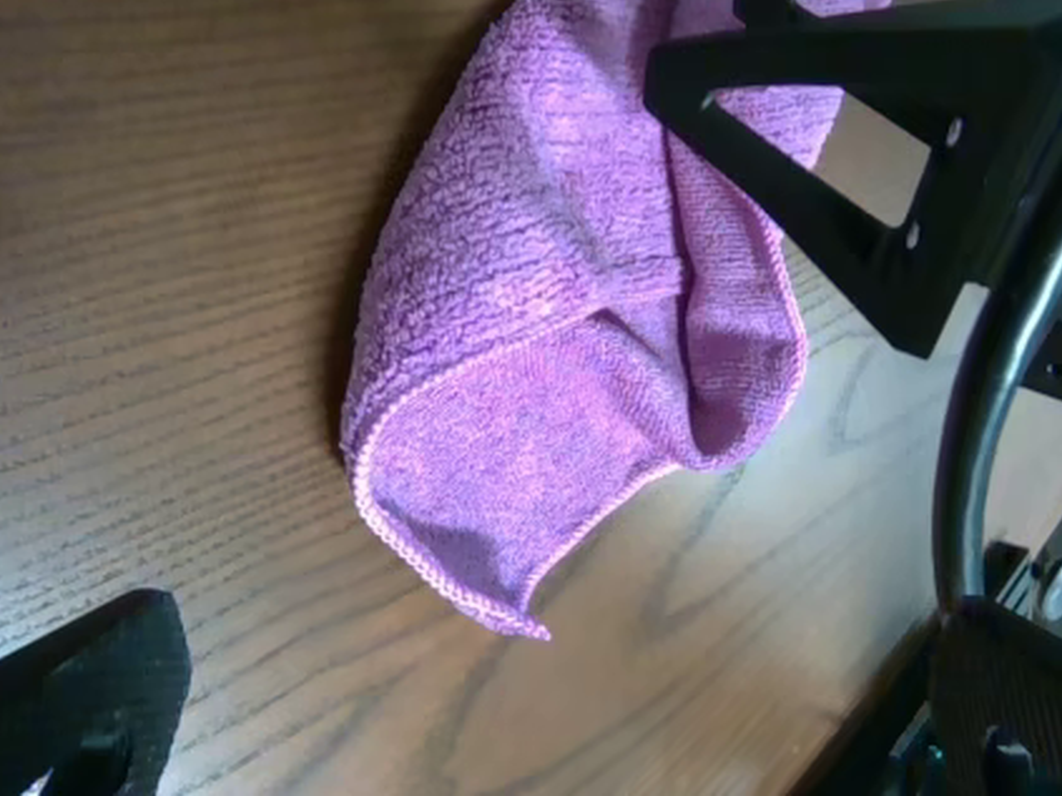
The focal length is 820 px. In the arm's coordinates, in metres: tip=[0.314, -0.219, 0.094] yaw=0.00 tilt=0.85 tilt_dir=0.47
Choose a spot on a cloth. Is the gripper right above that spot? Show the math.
Cloth: at (581, 342)
Spot straight below the gripper: (186, 463)
Error right in the picture ~ 0.103 m
Error up in the picture ~ 0.019 m
Picture right, in the arm's axes = (cos(yaw), sin(yaw)) = (cos(0.00), sin(0.00)) = (1.000, 0.000)
Picture up, in the arm's axes = (-sin(yaw), cos(yaw)) = (0.000, 1.000)
Move = error right * picture right + error up * picture up = 0.103 * (1.000, 0.000) + 0.019 * (0.000, 1.000) = (0.103, 0.019) m
Goal = tip + move = (0.314, -0.219) + (0.103, 0.019) = (0.417, -0.200) m
Length of the move = sqrt(0.103**2 + 0.019**2) = 0.105 m
Lined up (within 0.02 m)? 0.105 >= 0.02, so no
